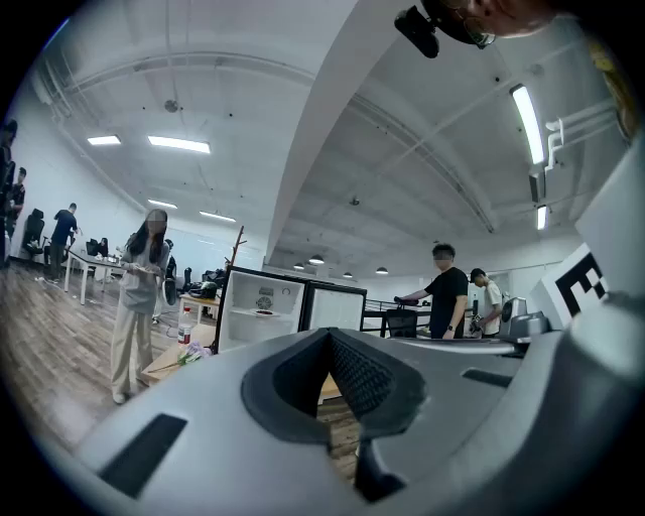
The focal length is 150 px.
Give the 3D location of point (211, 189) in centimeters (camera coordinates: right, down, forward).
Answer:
(-343.9, -201.6, 378.6)

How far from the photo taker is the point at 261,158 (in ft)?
8.979

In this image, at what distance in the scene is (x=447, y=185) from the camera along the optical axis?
2.488m

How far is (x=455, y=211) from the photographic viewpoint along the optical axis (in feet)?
10.421

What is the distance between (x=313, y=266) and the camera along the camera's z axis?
6.133 m

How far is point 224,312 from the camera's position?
615 mm

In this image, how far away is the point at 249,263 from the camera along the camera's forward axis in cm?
502.4

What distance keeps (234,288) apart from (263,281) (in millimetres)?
186

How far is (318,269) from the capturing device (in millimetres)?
5974

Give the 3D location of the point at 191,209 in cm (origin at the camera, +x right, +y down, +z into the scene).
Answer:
(-461.1, -164.3, 419.4)

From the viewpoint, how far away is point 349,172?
2.846 m

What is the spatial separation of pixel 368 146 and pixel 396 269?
5060 mm

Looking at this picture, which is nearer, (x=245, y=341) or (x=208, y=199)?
(x=245, y=341)

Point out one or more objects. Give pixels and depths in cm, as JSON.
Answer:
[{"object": "fridge", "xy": [261, 307], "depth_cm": 84.6}]

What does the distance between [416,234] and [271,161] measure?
484.6 centimetres

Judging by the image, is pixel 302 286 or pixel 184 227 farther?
pixel 184 227

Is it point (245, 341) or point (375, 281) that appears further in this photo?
point (375, 281)

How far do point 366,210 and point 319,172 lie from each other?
5.572 feet
